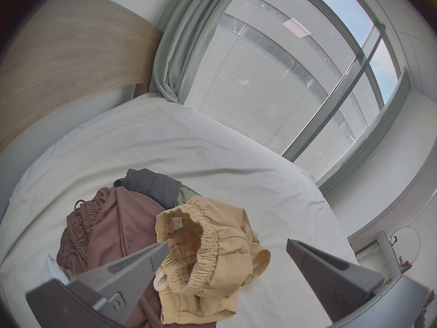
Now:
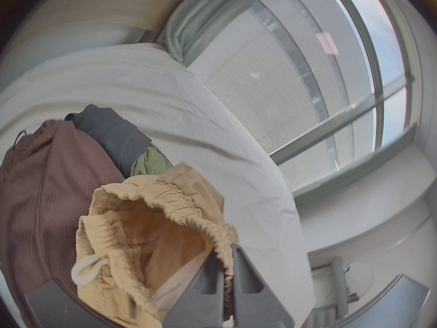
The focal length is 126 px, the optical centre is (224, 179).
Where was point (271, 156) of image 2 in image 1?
[284, 155]
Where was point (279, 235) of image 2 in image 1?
[310, 228]
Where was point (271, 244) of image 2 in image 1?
[303, 238]
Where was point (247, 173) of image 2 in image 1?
[264, 181]
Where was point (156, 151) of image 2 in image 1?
[187, 189]
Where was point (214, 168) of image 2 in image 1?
[233, 187]
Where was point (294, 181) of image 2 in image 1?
[314, 171]
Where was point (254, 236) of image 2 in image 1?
[283, 234]
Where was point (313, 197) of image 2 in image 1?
[338, 181]
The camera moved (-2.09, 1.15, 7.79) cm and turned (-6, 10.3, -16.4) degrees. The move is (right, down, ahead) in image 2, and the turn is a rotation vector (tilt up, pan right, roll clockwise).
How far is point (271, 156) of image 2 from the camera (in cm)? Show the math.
In image 1: (284, 155)
Lens distortion: small
Without the rotation = (284, 155) rotated by (6, -10.3, 16.4) degrees = (265, 157)
Shift in x = 265 − 271 = -6 px, too small to triangulate
Depth ≈ 147.4 cm
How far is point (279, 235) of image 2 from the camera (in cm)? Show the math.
In image 1: (310, 228)
Lens distortion: too large to triangulate
Depth ≈ 59.1 cm
